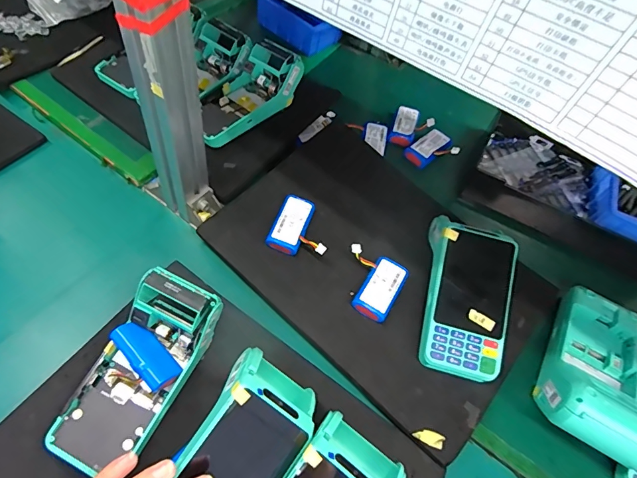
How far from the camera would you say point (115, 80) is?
56.4 centimetres

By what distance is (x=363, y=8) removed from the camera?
223 mm

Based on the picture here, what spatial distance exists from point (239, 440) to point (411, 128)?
0.466 m

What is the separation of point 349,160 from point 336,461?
360mm

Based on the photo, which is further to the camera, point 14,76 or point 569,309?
point 14,76

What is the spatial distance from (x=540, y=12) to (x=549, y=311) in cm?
38.5

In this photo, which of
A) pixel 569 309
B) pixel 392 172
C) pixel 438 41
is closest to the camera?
pixel 438 41

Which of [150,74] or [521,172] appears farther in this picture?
[521,172]

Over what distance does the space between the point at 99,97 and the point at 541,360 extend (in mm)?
675

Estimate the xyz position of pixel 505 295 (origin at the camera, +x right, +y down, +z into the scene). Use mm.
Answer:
(187, 57, 426)

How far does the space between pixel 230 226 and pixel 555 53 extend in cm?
34.9

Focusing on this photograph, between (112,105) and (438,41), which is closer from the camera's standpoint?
(438,41)

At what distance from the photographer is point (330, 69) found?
0.710 meters

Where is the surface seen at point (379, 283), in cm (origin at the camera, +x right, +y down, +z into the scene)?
(6.3, 4.7, 43.6)

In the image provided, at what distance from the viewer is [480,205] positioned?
567 mm

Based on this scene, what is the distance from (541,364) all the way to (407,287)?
0.511 ft

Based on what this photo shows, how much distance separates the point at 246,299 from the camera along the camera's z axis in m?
0.449

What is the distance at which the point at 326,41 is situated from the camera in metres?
0.695

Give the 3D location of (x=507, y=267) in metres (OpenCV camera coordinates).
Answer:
(0.192, 0.030, 0.432)

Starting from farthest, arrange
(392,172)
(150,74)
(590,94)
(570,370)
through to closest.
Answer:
(392,172), (570,370), (150,74), (590,94)

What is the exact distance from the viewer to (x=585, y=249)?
0.540m

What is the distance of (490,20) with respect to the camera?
195 millimetres

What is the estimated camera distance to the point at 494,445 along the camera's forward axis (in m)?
0.398
